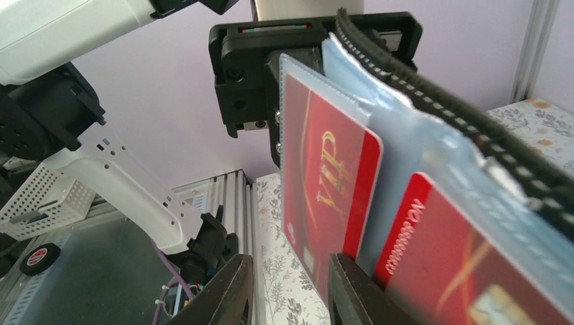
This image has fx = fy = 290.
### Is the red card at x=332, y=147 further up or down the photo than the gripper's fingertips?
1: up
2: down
1

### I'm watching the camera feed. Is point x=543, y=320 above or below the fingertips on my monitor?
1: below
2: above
1

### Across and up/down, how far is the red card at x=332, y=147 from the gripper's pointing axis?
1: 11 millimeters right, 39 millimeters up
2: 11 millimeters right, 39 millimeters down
1

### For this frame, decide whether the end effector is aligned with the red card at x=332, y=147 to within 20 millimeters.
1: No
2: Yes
1

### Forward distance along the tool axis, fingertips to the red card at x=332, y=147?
9 millimeters

